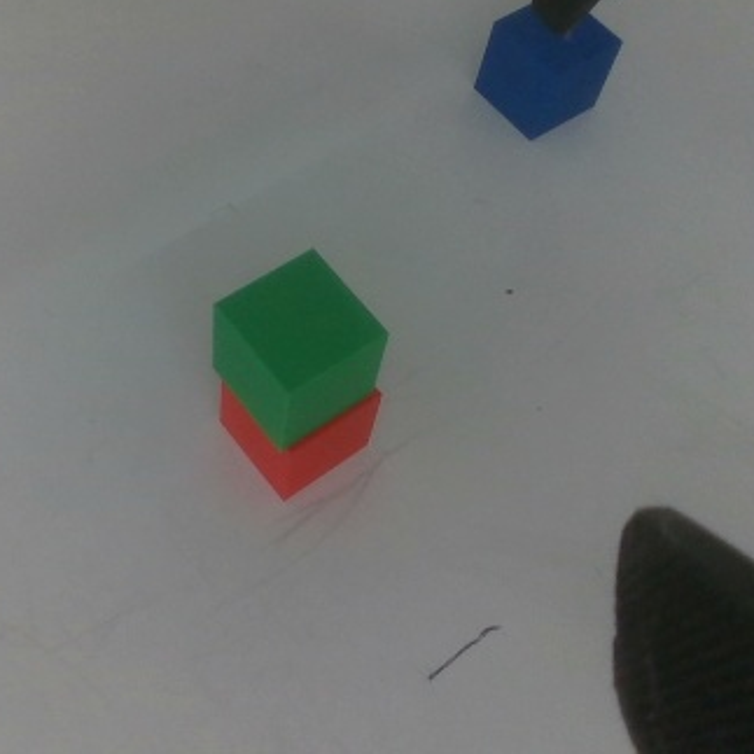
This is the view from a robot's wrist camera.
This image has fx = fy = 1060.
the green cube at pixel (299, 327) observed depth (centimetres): 40.8
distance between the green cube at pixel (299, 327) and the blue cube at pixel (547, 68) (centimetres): 26.7
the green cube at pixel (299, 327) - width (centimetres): 6.5
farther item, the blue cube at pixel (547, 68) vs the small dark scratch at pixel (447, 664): blue cube
